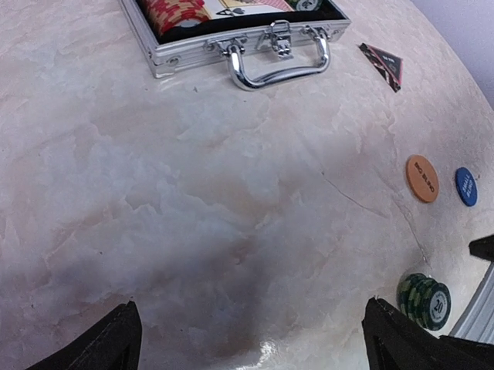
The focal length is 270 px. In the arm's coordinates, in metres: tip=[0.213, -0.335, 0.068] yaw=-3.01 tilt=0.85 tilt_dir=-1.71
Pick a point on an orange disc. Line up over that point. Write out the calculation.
Orange disc: at (422, 179)
Spot straight below the gripper: (221, 306)
Offset right in the picture ~ 0.193 m
Offset up in the picture ~ 0.095 m
Picture right, in the arm's axes = (cos(yaw), sin(yaw)) = (cos(-3.01), sin(-3.01)) = (-0.991, -0.131)
Picture up, in the arm's axes = (-sin(yaw), cos(yaw)) = (0.131, -0.991)
Move = offset right * picture right + offset up * picture up = 0.193 * (-0.991, -0.131) + 0.095 * (0.131, -0.991) = (-0.179, -0.119) m
Goal = tip + move = (0.213, -0.335) + (-0.179, -0.119) = (0.034, -0.454) m
Length of the move = sqrt((-0.179)**2 + (-0.119)**2) = 0.215 m
Lined up already (within 0.02 m)? 0.215 >= 0.02, so no
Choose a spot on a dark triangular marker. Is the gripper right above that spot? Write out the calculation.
Dark triangular marker: at (387, 63)
Spot straight below the gripper: (221, 306)
Offset right in the picture ~ 0.183 m
Offset up in the picture ~ 0.235 m
Picture right, in the arm's axes = (cos(yaw), sin(yaw)) = (cos(-3.01), sin(-3.01)) = (-0.991, -0.131)
Picture up, in the arm's axes = (-sin(yaw), cos(yaw)) = (0.131, -0.991)
Move = offset right * picture right + offset up * picture up = 0.183 * (-0.991, -0.131) + 0.235 * (0.131, -0.991) = (-0.151, -0.257) m
Goal = tip + move = (0.213, -0.335) + (-0.151, -0.257) = (0.062, -0.592) m
Length of the move = sqrt((-0.151)**2 + (-0.257)**2) = 0.298 m
Lined up (within 0.02 m)? 0.298 >= 0.02, so no
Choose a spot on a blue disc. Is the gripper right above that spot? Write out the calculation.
Blue disc: at (464, 177)
Spot straight below the gripper: (221, 306)
Offset right in the picture ~ 0.284 m
Offset up in the picture ~ 0.106 m
Picture right, in the arm's axes = (cos(yaw), sin(yaw)) = (cos(-3.01), sin(-3.01)) = (-0.991, -0.131)
Picture up, in the arm's axes = (-sin(yaw), cos(yaw)) = (0.131, -0.991)
Move = offset right * picture right + offset up * picture up = 0.284 * (-0.991, -0.131) + 0.106 * (0.131, -0.991) = (-0.268, -0.142) m
Goal = tip + move = (0.213, -0.335) + (-0.268, -0.142) = (-0.055, -0.477) m
Length of the move = sqrt((-0.268)**2 + (-0.142)**2) = 0.303 m
Lined up (within 0.02 m)? 0.303 >= 0.02, so no
